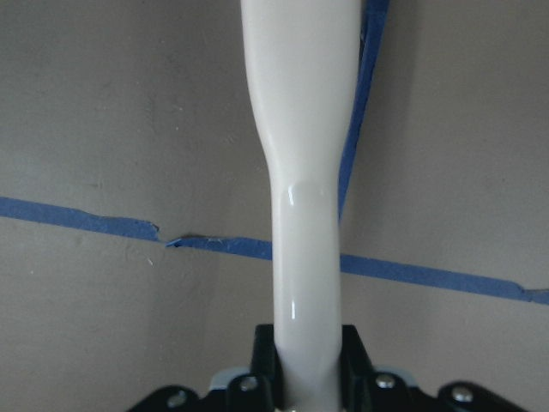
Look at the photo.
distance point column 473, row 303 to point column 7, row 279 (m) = 0.246
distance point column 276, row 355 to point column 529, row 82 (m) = 0.167
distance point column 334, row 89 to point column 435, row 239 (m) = 0.113
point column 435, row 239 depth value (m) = 0.203
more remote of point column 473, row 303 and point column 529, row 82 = point column 473, row 303
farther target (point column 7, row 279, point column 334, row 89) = point column 7, row 279
